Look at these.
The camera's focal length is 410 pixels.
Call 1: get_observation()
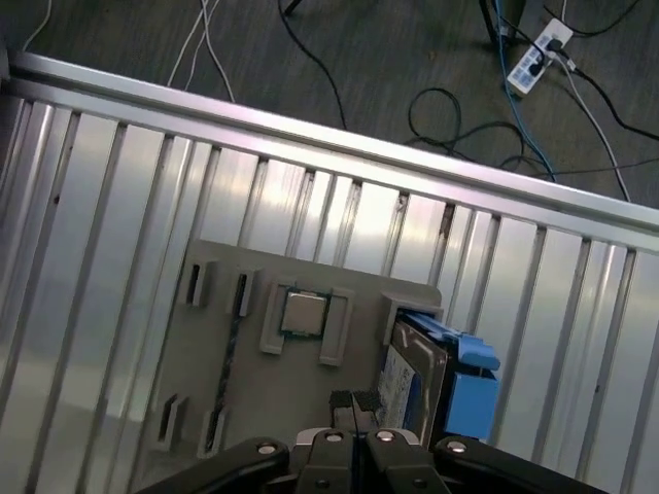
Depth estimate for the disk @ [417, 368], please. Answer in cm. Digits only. 21.6
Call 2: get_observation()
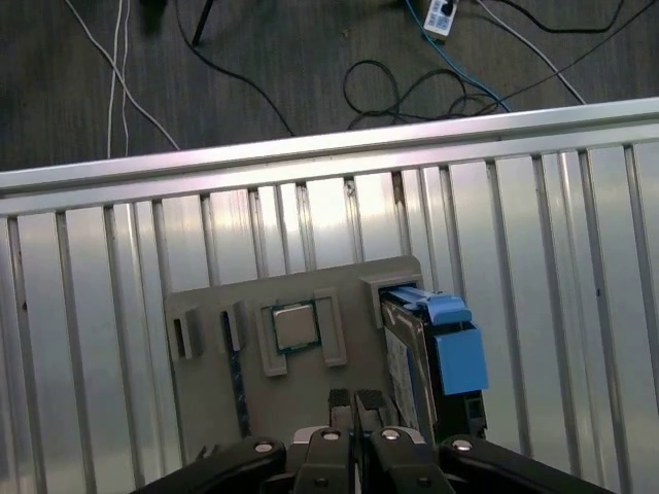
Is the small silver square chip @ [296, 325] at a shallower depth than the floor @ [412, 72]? yes
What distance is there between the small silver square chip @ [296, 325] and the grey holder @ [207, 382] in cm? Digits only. 8.6
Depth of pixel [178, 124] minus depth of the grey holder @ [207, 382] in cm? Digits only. 86.0
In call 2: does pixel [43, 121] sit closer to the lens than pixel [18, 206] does no
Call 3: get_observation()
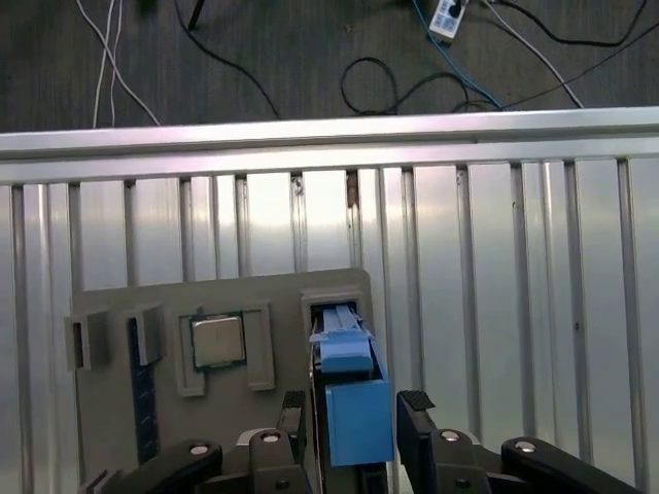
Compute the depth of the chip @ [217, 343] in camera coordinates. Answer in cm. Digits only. 27.2
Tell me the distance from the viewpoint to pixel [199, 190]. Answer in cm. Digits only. 29.3
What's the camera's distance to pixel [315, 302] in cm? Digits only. 25.2
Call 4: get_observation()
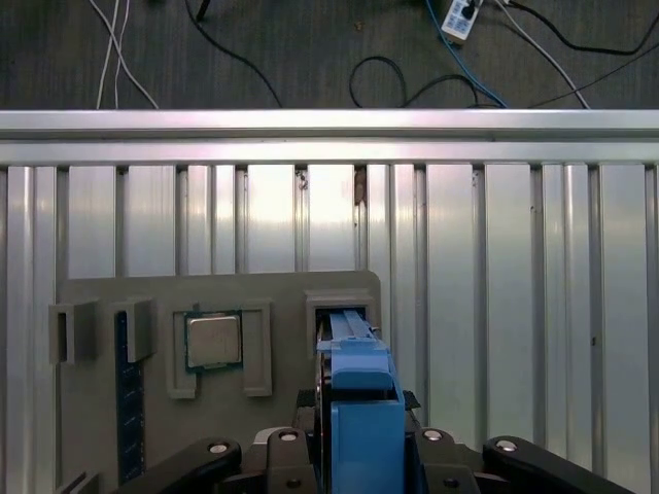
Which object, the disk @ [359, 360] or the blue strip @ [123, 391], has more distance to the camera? blue strip
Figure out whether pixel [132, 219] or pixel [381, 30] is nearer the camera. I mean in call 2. pixel [132, 219]
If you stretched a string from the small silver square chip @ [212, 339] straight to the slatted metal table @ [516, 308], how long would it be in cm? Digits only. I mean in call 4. 20.2
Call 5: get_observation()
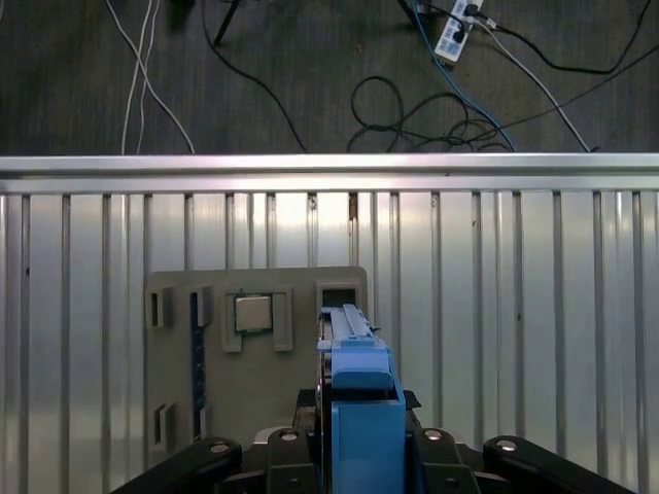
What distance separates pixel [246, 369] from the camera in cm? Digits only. 38.4
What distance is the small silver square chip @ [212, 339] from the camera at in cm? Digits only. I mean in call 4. 25.4
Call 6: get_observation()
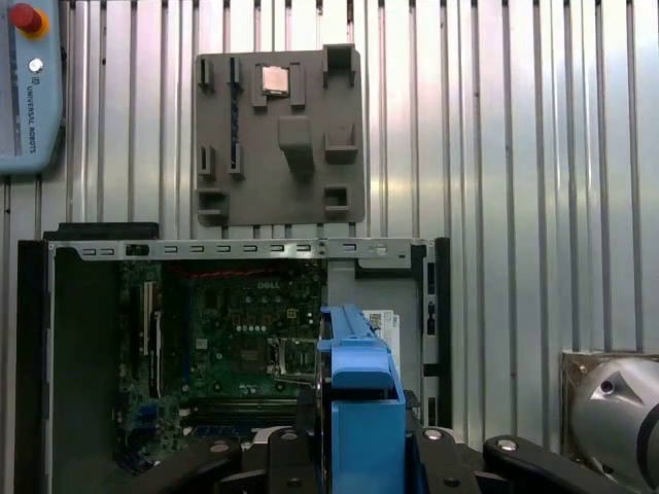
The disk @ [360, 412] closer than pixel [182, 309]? yes
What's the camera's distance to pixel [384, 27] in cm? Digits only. 52.6
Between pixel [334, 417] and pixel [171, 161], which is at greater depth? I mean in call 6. pixel [171, 161]
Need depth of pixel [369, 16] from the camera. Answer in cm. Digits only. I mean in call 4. 113.0
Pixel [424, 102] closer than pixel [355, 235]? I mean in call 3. no
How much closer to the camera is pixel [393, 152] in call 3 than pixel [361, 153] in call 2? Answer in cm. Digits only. 4.8
